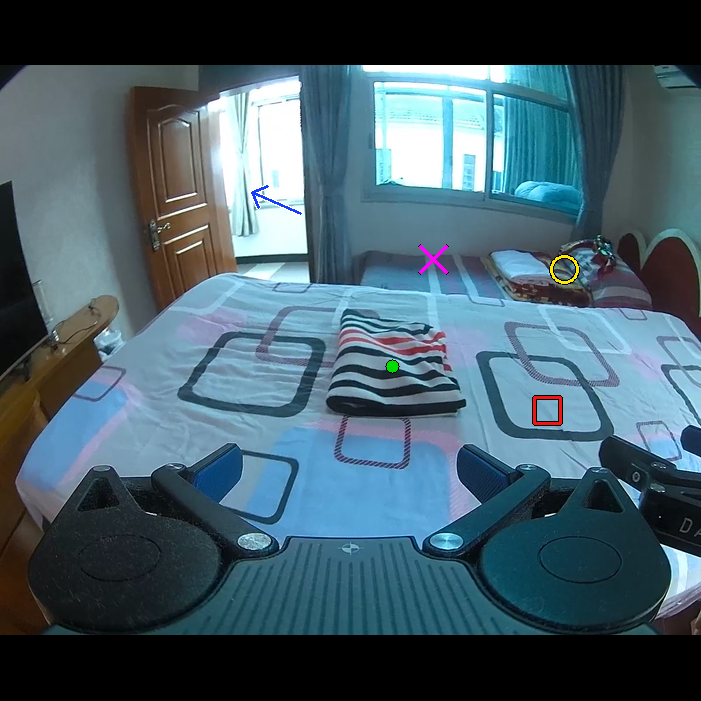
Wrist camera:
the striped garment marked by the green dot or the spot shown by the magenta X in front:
the striped garment marked by the green dot
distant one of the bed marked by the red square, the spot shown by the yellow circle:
the spot shown by the yellow circle
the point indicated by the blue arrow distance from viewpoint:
3.43 m
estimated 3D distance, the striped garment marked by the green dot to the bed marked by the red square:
0.29 m
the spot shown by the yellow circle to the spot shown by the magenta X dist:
0.90 m
